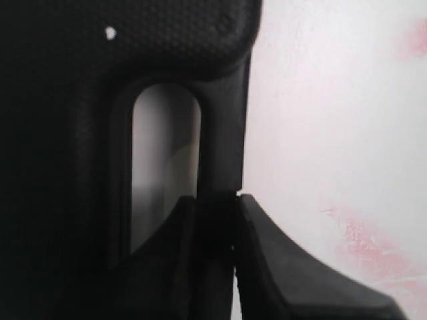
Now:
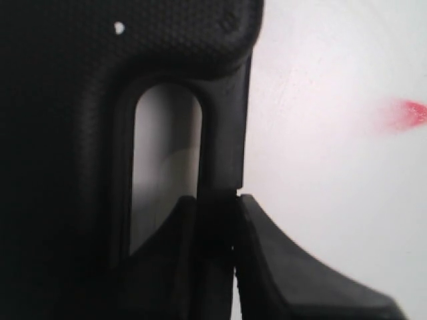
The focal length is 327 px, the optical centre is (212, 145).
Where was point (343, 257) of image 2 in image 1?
[377, 193]
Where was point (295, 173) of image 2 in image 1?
[318, 110]
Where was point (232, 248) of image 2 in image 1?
on the gripper
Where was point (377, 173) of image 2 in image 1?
[407, 100]
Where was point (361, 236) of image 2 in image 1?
[395, 170]
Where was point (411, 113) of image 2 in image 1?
out of view
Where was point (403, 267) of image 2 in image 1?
out of view
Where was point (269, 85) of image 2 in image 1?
[282, 16]
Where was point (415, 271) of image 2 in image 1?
out of view
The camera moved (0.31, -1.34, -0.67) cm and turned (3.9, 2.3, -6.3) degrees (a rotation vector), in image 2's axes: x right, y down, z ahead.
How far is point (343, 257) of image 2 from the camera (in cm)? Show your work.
Same point in image 1: (377, 193)
Lens distortion: small
Without the rotation = (377, 193) rotated by (-3.9, -2.3, 6.3) degrees = (356, 232)
Disparity in y = 232 - 257 = -25 px
Pixels from centre = 232 - 145 = 87 px
Depth = (focal length * move down - pixels from centre * move ahead) / disparity = (327 * (-1.34) - 87 * (-0.67)) / (-25) = (-438.18 - (-58.29)) / (-25) = -379.89 / (-25) = 15.2 cm
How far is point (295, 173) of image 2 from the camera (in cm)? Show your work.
Same point in image 1: (318, 110)
Lens distortion: small
Without the rotation = (318, 110) rotated by (-3.9, -2.3, 6.3) degrees = (305, 144)
Disparity in y = 144 - 173 = -29 px
Pixels from centre = 144 - 145 = -1 px
Depth = (focal length * move down - pixels from centre * move ahead) / disparity = (327 * (-1.34) - (-1) * (-0.67)) / (-29) = (-438.18 - 0.67) / (-29) = -438.85 / (-29) = 15.1 cm
